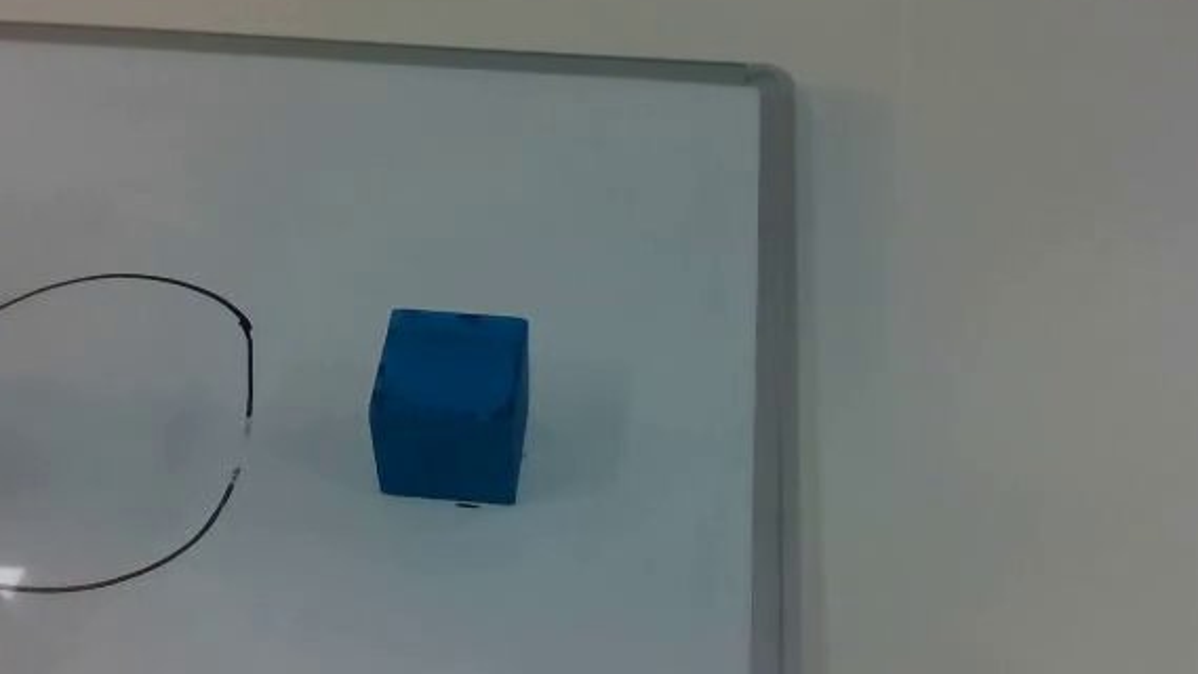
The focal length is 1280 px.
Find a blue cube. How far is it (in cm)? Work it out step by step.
Position in the image: (451, 390)
Endpoints: (442, 498), (456, 314)
Apparent size = √((456 − 442)² + (498 − 314)²) = 185 px
True size ≈ 6.6 cm
Distance from the camera = focal length × true size ÷ apparent size = 1280 × 6.6 ÷ 185 = 45.7 cm
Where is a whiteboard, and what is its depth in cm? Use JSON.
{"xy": [156, 243], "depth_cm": 55.8}
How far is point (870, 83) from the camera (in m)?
0.640
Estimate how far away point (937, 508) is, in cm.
47.0
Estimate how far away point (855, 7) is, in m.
0.683
